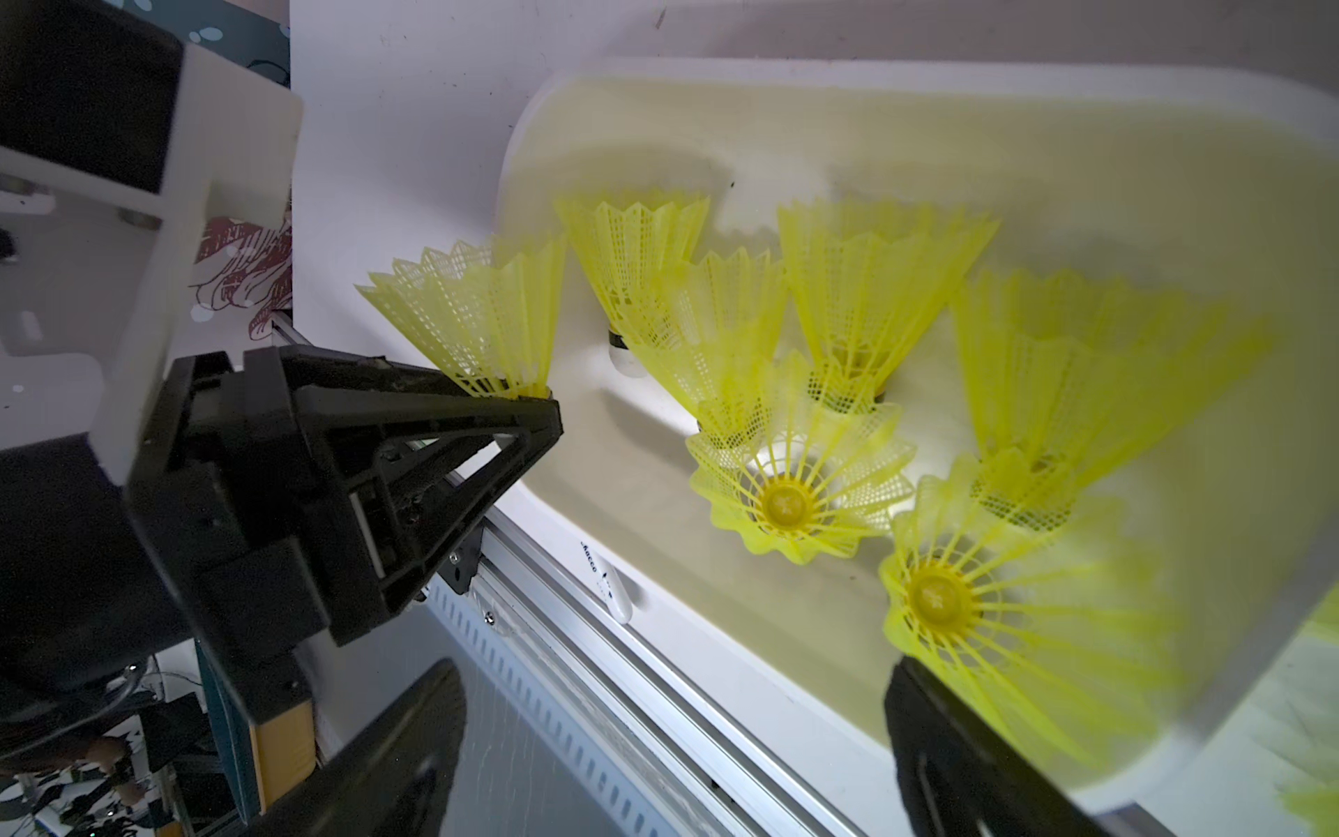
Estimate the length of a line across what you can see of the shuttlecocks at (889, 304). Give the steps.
True size ≈ 6.1 cm
Opposite edges: (888, 201), (890, 375)
Apparent size = √((890 − 888)² + (375 − 201)²) = 174 px
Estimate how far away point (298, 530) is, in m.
0.122
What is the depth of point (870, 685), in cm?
16.1
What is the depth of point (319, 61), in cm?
39.4
